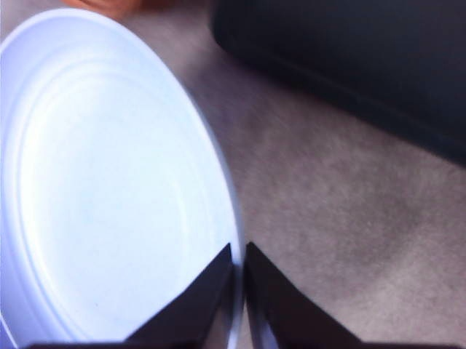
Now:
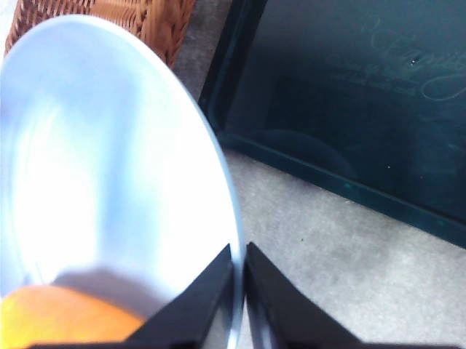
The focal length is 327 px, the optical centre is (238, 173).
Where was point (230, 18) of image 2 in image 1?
out of view
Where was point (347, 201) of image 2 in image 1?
[354, 119]
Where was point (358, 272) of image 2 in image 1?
[354, 184]
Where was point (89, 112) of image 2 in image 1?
out of view
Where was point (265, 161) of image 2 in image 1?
[279, 76]
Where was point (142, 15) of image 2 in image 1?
out of view
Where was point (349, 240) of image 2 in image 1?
[350, 155]
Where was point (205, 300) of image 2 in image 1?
on the gripper
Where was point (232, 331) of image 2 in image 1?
moved
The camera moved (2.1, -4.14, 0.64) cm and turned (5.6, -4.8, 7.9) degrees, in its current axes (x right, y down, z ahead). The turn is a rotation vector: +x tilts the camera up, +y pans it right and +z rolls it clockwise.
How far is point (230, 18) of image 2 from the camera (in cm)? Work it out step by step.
Same point in image 1: out of view, so can't triangulate
Estimated depth ≈ 25.3 cm
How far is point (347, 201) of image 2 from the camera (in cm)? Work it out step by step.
Same point in image 1: (354, 119)
Lens distortion: small
Without the rotation = (354, 119) rotated by (-5.6, 4.8, -7.9) degrees = (377, 133)
Parallax in y = 133 − 201 = -68 px
Pixels from centre = 133 − 173 = -40 px
Depth = (focal length × move down − pixels from centre × move ahead) ÷ parallax = (327 × (-4.14) − (-40) × 0.64) ÷ (-68) = (-1353.78 − (-25.6)) ÷ (-68) = -1328.18 ÷ (-68) = 19.5 cm
